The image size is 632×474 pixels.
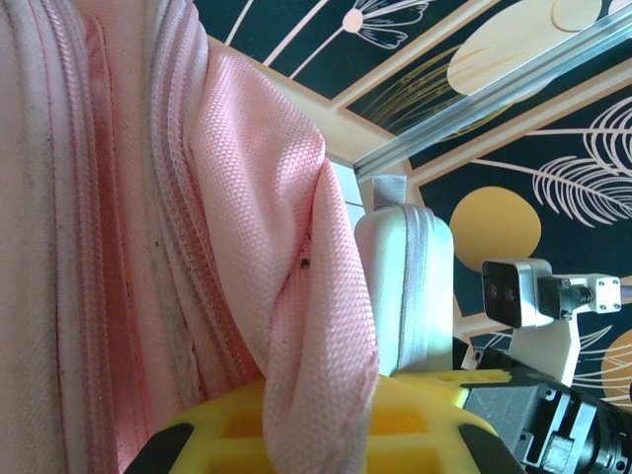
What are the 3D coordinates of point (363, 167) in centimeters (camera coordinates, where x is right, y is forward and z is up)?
(12.5, 98.1, 18.0)

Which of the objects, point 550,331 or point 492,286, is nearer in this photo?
point 550,331

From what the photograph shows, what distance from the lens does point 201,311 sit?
3.76 inches

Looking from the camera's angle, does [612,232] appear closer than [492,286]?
No

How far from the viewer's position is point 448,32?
2.011 ft

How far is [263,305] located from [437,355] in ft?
0.524

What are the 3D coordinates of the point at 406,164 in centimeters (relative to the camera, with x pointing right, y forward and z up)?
(22.0, 93.2, 17.9)

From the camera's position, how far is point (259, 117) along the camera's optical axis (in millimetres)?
104

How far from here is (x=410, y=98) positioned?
2.519ft

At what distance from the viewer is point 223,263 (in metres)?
0.088

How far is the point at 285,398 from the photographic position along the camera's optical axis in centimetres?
7.2

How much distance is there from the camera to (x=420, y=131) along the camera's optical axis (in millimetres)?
883

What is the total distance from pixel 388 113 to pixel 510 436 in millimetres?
710

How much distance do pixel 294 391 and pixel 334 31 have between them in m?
0.589

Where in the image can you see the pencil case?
(405, 285)

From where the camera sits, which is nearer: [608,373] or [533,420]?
[533,420]

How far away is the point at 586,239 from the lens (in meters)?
0.701

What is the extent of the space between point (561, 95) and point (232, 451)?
887 millimetres
